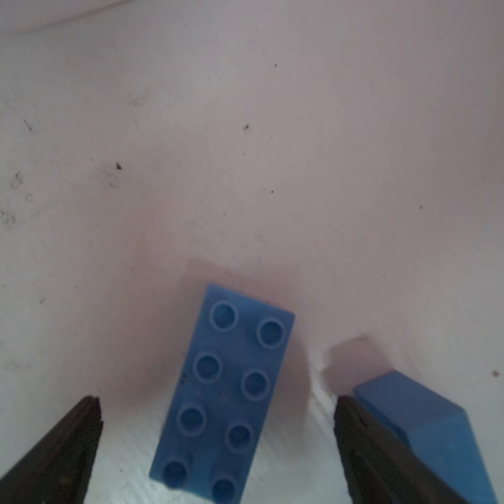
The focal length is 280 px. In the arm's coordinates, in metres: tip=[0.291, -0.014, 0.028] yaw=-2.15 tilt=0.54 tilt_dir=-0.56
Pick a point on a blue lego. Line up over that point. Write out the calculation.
Blue lego: at (231, 368)
Spot straight below the gripper: (210, 412)
Gap right in the image ≈ 0.007 m
Gap up in the image ≈ 0.013 m
Image right, in the arm's axes = (cos(yaw), sin(yaw)) = (cos(-2.15), sin(-2.15)) = (-0.547, -0.837)
Image up, in the arm's axes = (-sin(yaw), cos(yaw)) = (0.837, -0.547)
Move = gap right × image right + gap up × image up = 0.007 × (-0.547, -0.837) + 0.013 × (0.837, -0.547) = (0.007, -0.013) m
Goal = tip + move = (0.291, -0.014) + (0.007, -0.013) = (0.298, -0.027) m
Length of the move = √(0.007² + (-0.013)²) = 0.015 m
Lined up already (within 0.02 m)? 0.015 < 0.02, so yes
